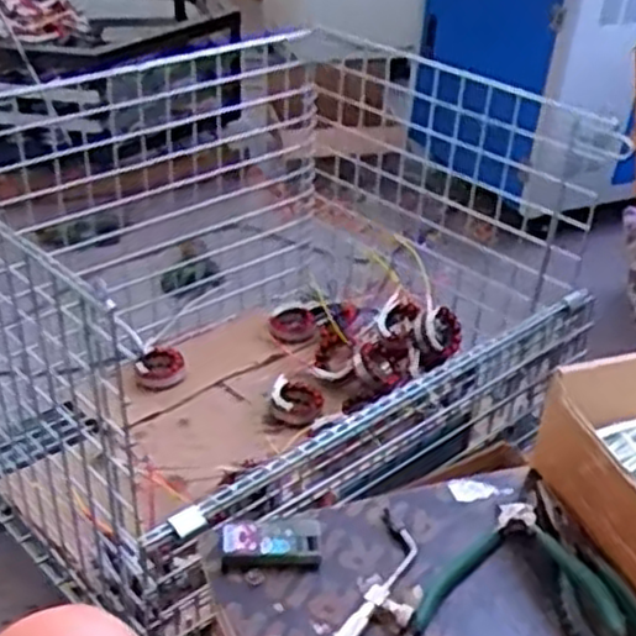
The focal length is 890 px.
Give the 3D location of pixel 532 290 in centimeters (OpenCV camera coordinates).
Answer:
(33.3, -4.1, 139.6)

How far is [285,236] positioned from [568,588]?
48.80 inches

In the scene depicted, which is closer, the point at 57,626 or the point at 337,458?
the point at 57,626

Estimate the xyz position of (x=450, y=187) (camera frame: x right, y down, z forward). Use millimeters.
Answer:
(212, -209, 1463)

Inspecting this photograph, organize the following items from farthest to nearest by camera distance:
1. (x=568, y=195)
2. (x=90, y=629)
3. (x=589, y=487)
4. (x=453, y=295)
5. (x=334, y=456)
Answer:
(x=453, y=295) → (x=568, y=195) → (x=334, y=456) → (x=589, y=487) → (x=90, y=629)

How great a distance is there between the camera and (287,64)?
1561 mm

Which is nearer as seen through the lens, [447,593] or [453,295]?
[447,593]

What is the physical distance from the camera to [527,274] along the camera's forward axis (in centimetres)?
141.1

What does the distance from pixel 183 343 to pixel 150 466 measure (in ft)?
1.307

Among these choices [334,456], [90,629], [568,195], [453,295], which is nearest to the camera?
[90,629]

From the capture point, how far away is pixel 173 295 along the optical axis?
1.644m

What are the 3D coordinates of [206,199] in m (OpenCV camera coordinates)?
(-0.202, -0.213, 1.644)

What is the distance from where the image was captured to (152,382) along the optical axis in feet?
4.918

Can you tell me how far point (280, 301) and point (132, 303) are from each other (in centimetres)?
31.1

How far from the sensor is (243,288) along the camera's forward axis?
1734mm

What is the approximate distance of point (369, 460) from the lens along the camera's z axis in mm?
1106

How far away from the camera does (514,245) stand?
144.5 cm

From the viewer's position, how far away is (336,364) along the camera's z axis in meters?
1.505

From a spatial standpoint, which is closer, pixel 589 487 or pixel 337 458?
pixel 589 487

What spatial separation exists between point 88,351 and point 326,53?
89.7 centimetres

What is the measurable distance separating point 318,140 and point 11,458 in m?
0.797

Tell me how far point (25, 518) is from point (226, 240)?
2.263ft

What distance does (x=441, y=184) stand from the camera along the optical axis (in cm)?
150.4
